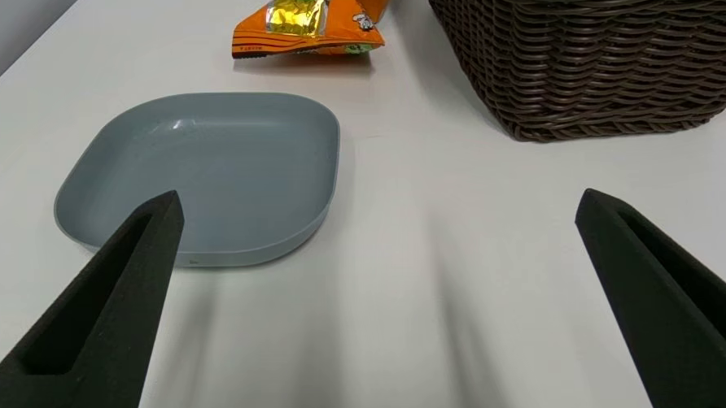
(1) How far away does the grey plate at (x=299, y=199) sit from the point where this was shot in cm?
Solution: about 28.1 centimetres
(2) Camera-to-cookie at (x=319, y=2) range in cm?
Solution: about 36.7 centimetres
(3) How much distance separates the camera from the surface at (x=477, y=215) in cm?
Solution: about 27.2 centimetres
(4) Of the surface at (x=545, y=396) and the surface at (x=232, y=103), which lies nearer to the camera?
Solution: the surface at (x=545, y=396)
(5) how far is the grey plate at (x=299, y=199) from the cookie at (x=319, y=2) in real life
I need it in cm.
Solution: about 16.1 centimetres
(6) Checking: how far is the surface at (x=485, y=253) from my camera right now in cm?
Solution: about 25.1 centimetres
